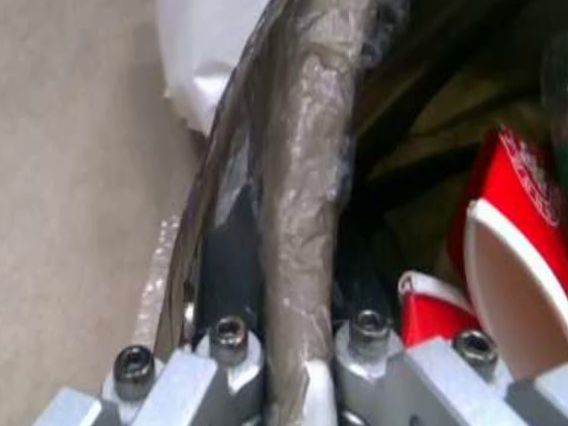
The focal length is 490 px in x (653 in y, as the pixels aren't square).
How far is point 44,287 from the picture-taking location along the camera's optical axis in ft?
1.85

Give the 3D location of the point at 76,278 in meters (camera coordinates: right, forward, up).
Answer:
(-0.258, 0.578, -0.062)

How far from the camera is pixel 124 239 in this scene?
615 mm

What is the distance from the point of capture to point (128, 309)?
22.37 inches

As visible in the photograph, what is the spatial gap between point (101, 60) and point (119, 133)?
0.451 feet

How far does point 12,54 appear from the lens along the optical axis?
0.76 meters

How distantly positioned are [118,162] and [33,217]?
5.06 inches

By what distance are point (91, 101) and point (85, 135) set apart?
0.06 m

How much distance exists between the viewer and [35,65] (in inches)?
29.57

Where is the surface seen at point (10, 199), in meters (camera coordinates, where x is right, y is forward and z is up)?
(-0.369, 0.613, 0.013)

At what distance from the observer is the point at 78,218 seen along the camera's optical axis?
2.037ft

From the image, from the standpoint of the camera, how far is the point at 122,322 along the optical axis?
559 mm

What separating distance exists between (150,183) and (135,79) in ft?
0.55

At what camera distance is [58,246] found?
59.7 cm

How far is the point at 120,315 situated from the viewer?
22.22 inches

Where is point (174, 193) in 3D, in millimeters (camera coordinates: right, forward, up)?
(-151, 653, 20)
